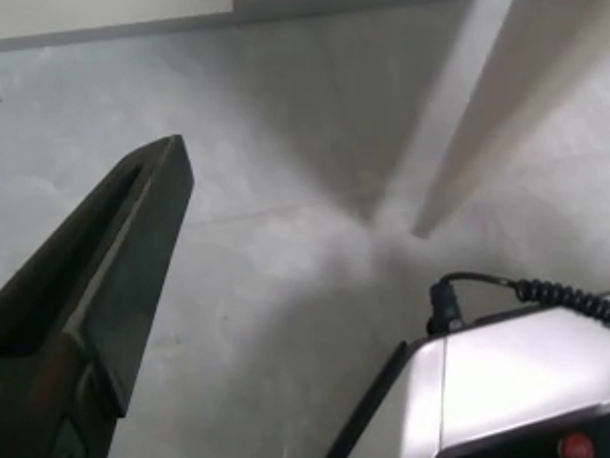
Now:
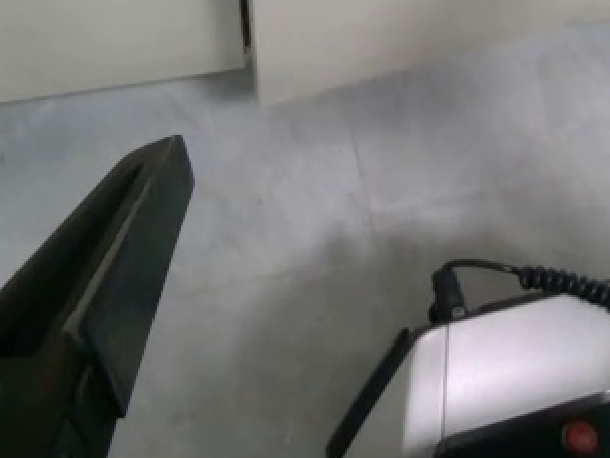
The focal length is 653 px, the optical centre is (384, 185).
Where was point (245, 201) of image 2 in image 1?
[232, 145]
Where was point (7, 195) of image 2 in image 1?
[4, 136]
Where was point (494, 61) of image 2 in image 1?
[472, 20]
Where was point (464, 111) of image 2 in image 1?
[442, 66]
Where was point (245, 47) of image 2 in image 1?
out of view
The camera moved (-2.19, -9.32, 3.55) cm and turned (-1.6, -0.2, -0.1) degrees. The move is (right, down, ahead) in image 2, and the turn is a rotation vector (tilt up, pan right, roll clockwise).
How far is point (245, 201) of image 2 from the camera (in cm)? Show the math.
Same point in image 1: (232, 145)
Lens distortion: small
Corrected for the turn = (232, 145) rotated by (1.6, 0.2, 0.1) degrees = (234, 126)
Disparity in y = 126 - 201 = -75 px
Pixels from centre = 126 - 185 = -59 px
Depth = (focal length * move down - pixels from centre * move ahead) / disparity = (653 * (-9.32) - (-59) * 3.55) / (-75) = (-6085.96 - (-209.45)) / (-75) = -5876.51 / (-75) = 78.4 cm
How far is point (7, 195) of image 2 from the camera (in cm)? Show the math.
Same point in image 1: (4, 136)
Lens distortion: small
Corrected for the turn = (4, 136) rotated by (1.6, 0.2, 0.1) degrees = (6, 117)
Disparity in y = 117 - 195 = -78 px
Pixels from centre = 117 - 185 = -68 px
Depth = (focal length * move down - pixels from centre * move ahead) / disparity = (653 * (-9.32) - (-68) * 3.55) / (-78) = (-6085.96 - (-241.4)) / (-78) = -5844.56 / (-78) = 74.9 cm
